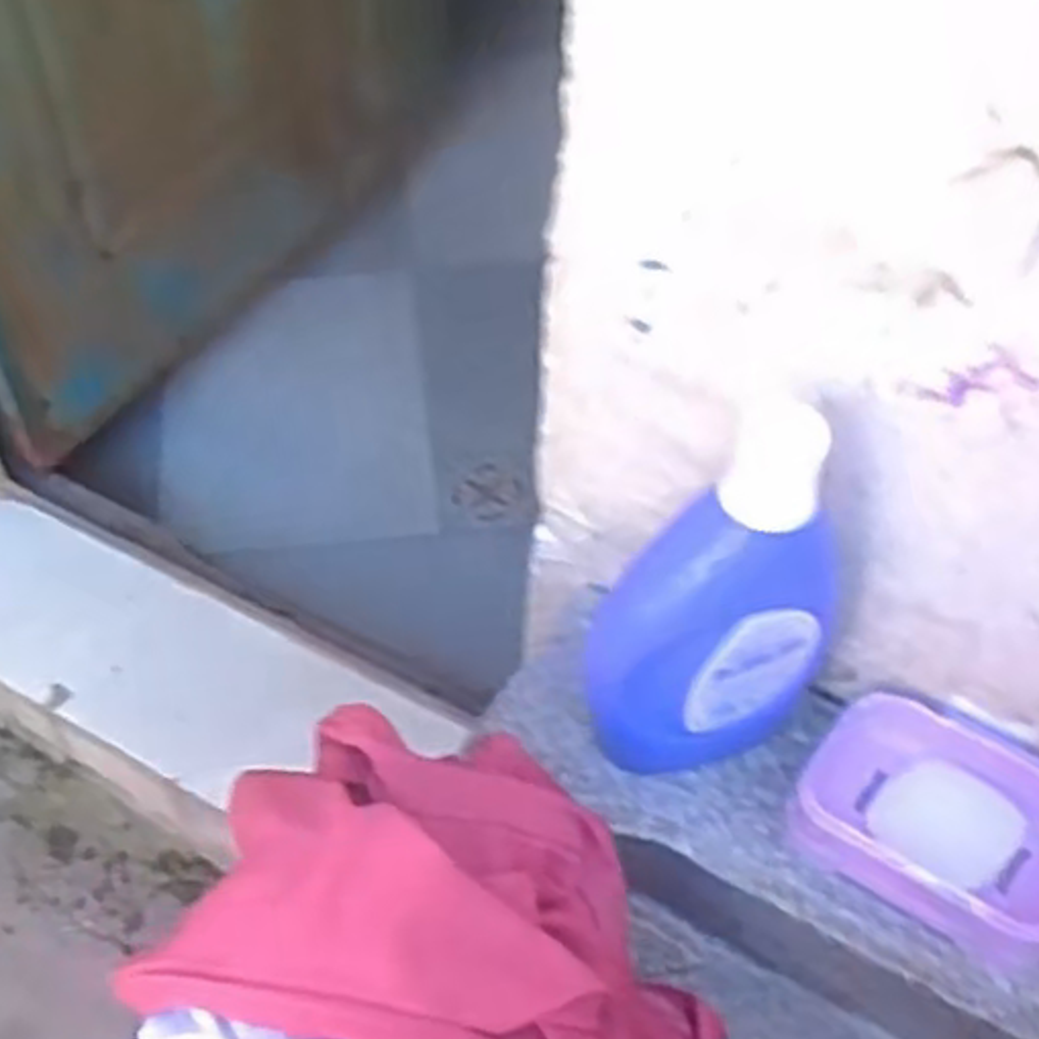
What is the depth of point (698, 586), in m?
0.54
